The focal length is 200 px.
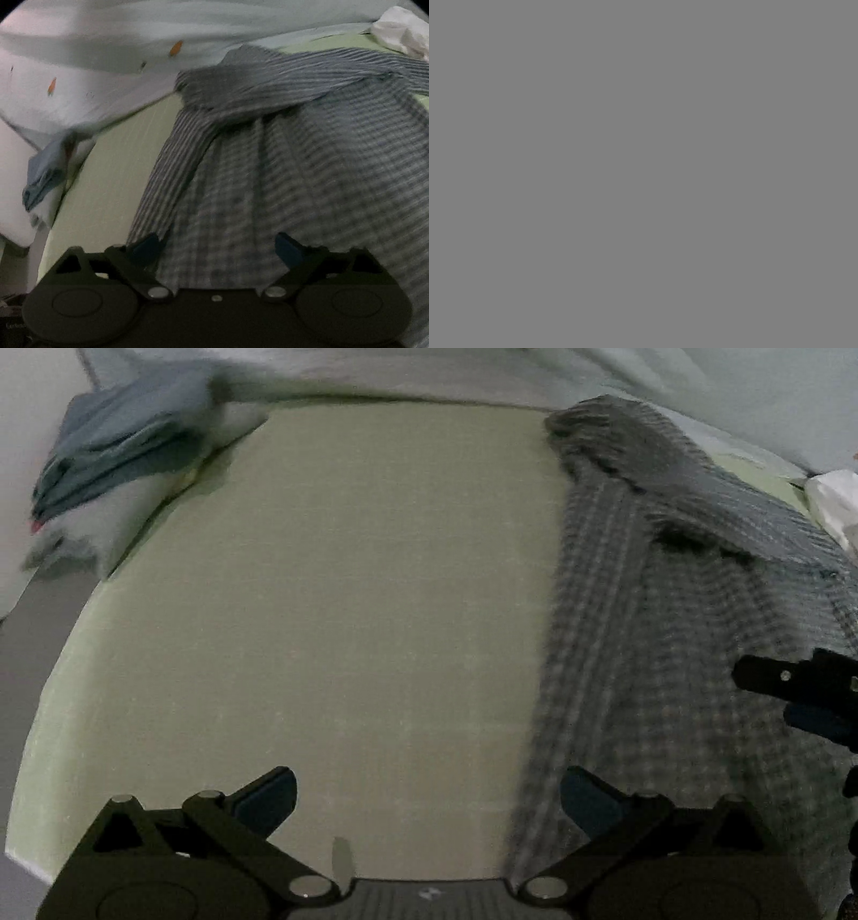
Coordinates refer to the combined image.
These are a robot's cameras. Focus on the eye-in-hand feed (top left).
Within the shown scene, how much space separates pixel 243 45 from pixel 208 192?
460 mm

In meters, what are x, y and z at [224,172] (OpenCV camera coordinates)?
(0.007, -0.018, 0.242)

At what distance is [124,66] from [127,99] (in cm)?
10.2

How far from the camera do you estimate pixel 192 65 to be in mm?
499

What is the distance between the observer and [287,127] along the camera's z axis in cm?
24.3

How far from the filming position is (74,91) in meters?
0.46

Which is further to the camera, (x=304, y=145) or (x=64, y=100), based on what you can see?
(x=64, y=100)

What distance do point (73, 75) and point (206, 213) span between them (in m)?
0.61

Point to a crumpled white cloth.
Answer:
(402, 32)

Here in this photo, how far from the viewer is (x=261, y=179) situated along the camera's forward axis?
0.692 ft

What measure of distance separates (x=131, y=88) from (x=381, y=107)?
602mm

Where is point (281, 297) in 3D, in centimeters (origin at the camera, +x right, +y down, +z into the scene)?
(1.9, 3.4, 5.2)

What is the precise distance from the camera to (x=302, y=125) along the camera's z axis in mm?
230

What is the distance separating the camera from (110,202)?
0.34 metres

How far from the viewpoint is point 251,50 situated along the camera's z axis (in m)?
0.41

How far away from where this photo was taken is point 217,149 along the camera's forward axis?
267 mm

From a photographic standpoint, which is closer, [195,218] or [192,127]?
[195,218]

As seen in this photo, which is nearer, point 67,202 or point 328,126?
point 328,126
